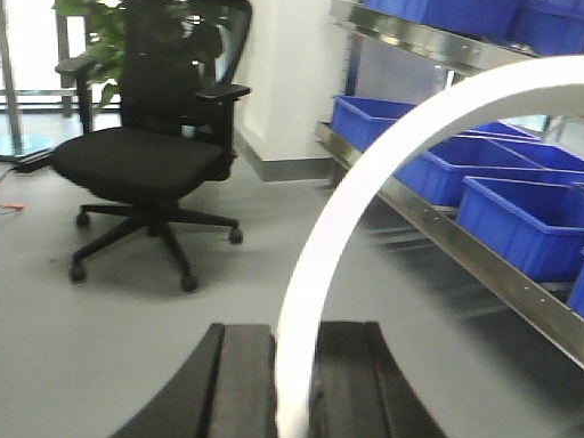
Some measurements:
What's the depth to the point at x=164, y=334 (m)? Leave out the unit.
1.68

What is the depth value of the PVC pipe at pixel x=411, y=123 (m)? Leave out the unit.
0.11

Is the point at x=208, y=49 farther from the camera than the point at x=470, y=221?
yes

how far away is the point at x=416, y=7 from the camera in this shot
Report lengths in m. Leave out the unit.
1.78

